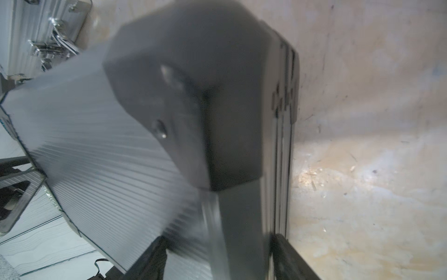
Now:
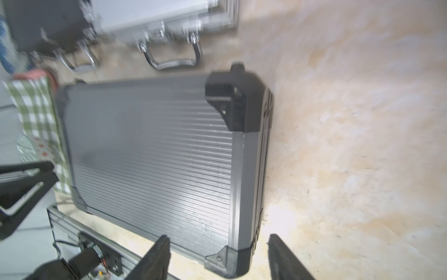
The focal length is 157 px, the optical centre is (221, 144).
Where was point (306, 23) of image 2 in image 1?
out of view
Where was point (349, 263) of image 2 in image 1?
[309, 237]
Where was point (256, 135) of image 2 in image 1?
moved
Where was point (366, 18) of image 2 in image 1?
out of view
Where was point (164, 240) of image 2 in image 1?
on the gripper
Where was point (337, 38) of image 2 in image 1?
out of view
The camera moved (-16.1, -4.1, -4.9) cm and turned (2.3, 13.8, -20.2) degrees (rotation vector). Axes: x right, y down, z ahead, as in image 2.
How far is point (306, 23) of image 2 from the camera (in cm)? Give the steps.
Same point in image 1: out of view, so can't triangulate
Estimated depth ≈ 18.3 cm
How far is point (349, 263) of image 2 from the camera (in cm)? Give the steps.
Same point in image 1: (309, 237)
Lens distortion: small, but non-square pixels can throw off triangulation
Estimated depth ≈ 21.3 cm
